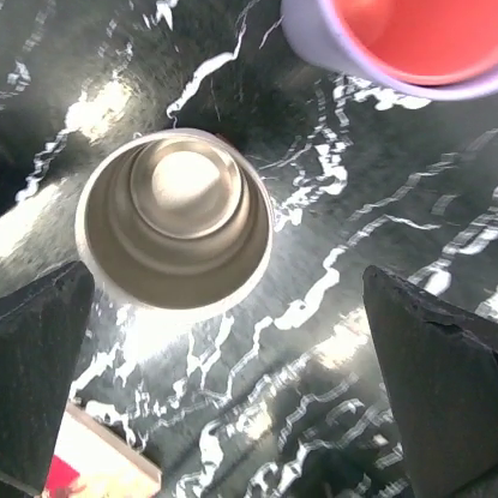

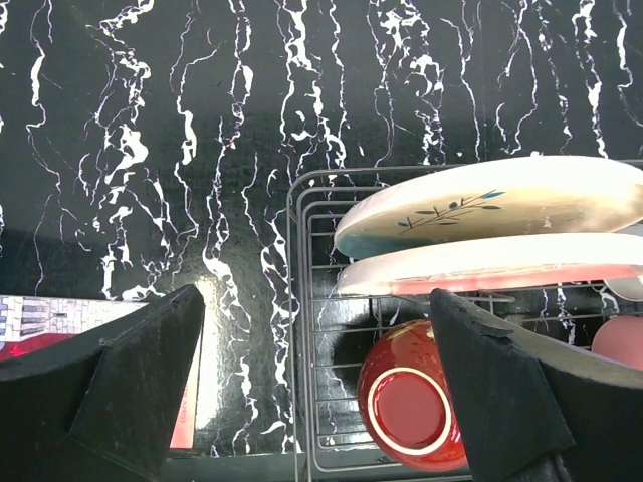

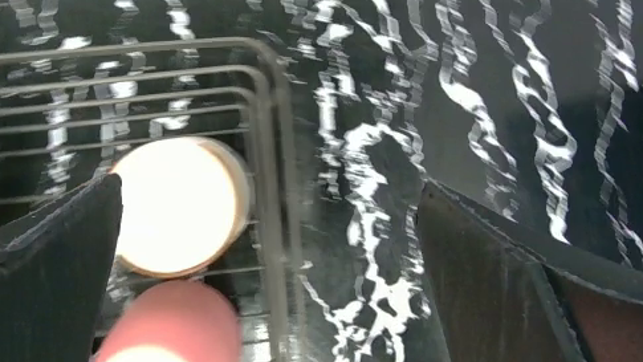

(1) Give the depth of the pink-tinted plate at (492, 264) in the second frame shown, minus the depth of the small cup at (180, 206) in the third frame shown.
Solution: -0.068 m
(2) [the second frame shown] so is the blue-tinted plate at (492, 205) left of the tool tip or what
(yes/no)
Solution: no
